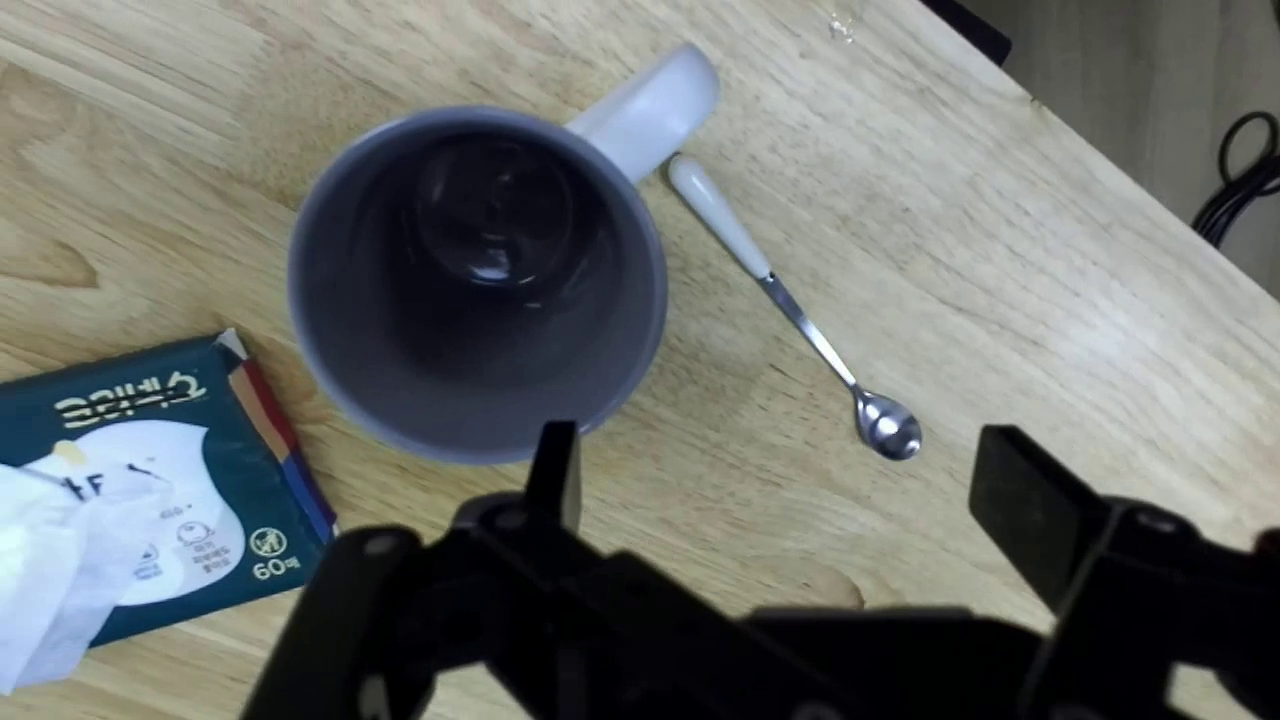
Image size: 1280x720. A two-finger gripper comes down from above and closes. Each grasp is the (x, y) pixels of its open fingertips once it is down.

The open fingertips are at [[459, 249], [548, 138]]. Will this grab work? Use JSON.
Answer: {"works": false, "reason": "too_narrow"}

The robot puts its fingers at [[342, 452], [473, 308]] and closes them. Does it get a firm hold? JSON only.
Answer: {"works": true}

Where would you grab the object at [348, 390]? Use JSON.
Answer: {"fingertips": [[541, 83], [563, 414]]}

